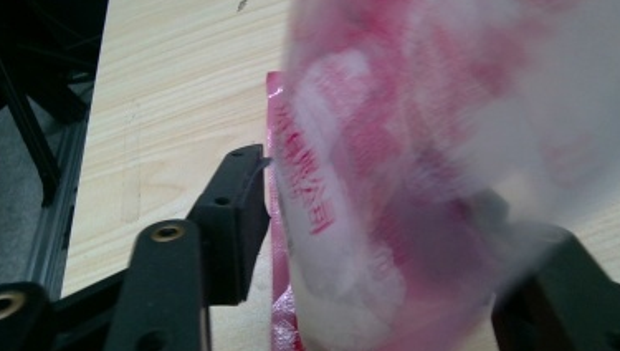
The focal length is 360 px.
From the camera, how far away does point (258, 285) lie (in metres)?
0.140

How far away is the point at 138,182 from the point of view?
0.603 feet

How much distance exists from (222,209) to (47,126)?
1.535 metres

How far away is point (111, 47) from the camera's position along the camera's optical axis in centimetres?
26.4

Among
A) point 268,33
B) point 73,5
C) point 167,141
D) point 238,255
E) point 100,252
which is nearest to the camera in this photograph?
point 238,255

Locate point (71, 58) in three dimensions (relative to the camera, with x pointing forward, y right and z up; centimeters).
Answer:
(112.8, -74.8, 36.6)

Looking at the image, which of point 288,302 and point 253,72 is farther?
point 253,72

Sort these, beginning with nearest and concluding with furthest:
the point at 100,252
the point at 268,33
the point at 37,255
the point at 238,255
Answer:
the point at 238,255 → the point at 100,252 → the point at 268,33 → the point at 37,255

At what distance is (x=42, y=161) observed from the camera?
1.083 metres

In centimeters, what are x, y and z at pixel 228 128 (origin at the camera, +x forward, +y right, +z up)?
(19.1, -4.3, 2.5)

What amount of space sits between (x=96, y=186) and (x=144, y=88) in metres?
0.072

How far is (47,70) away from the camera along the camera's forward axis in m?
1.085

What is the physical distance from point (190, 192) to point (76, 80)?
4.108ft

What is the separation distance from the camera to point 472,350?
0.108m

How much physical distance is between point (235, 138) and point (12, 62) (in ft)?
3.877

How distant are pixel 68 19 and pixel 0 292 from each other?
1.351 m

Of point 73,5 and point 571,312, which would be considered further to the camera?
point 73,5

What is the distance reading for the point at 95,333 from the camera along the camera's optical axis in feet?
0.216

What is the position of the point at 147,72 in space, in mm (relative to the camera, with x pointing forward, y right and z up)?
(236, -106, 68)

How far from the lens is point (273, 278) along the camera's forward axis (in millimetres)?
133

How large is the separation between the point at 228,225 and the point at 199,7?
244 millimetres

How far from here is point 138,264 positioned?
0.066m

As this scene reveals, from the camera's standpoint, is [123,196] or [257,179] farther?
[123,196]
